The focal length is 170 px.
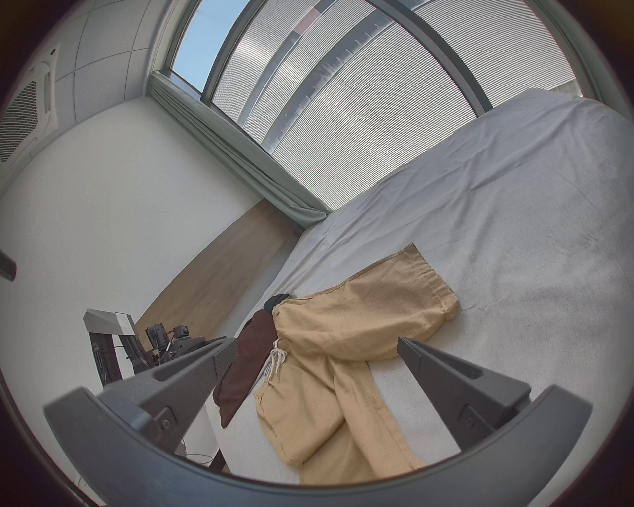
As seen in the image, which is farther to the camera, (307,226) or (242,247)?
(307,226)

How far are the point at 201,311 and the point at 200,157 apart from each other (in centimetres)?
126.2

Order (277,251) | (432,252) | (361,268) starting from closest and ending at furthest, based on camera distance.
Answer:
1. (432,252)
2. (361,268)
3. (277,251)

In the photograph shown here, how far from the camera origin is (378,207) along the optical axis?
71.7cm

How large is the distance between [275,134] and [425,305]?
4.765 feet

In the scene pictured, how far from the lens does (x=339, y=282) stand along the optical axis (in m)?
0.510

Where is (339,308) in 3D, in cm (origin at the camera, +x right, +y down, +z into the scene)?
(5.7, 12.9, 39.3)

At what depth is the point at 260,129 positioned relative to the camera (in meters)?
1.169

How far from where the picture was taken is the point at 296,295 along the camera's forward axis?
673mm

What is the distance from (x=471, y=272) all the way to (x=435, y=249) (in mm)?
108

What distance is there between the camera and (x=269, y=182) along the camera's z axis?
1.268 metres

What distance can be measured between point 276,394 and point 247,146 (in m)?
1.472

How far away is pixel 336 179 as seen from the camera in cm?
122.7

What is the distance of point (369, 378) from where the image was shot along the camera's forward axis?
0.228m

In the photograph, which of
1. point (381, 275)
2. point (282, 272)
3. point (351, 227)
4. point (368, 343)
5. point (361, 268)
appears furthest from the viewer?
point (282, 272)

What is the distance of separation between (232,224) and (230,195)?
279 mm

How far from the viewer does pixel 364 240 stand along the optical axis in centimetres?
58.8

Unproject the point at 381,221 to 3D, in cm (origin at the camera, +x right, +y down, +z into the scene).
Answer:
(23.9, -11.7, 59.4)

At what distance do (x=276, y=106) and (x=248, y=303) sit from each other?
1.419 m

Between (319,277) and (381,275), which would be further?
(319,277)

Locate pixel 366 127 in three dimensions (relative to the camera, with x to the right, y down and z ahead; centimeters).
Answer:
(33.0, -81.4, 92.6)

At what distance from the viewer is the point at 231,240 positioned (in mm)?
1139

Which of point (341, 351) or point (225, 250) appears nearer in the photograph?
point (341, 351)
